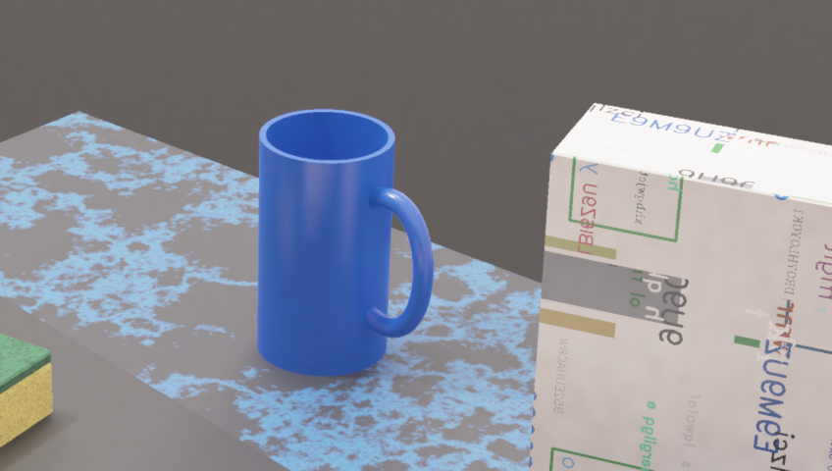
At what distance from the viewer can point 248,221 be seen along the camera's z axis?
4.346ft

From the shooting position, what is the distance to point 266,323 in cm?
117.2

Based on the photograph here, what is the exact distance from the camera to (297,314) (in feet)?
3.793

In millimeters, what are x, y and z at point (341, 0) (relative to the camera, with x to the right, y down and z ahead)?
(-123, -391, 3956)

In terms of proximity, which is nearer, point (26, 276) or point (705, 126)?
point (705, 126)

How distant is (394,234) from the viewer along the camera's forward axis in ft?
4.323

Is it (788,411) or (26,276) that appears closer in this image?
(788,411)

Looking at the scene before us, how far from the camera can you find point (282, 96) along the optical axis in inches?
140.51

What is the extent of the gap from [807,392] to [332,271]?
0.275 metres

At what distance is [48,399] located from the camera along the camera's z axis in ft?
3.652

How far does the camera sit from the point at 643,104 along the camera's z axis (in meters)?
3.599

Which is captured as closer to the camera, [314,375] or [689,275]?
[689,275]

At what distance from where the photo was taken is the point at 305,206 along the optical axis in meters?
1.130

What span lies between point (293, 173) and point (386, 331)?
3.65 inches

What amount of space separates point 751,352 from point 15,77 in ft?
9.030

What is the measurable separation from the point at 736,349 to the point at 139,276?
40.5 cm

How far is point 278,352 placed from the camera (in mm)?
1172

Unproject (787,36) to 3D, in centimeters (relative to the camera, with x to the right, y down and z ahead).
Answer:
(60.8, -32.5, 388.6)

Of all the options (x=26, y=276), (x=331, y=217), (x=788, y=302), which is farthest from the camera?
(x=26, y=276)

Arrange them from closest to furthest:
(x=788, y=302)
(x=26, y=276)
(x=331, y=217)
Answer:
(x=788, y=302), (x=331, y=217), (x=26, y=276)

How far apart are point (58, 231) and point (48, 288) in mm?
70

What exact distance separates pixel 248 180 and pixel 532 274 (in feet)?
5.611

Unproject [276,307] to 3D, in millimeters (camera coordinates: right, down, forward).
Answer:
(-68, 35, 1162)
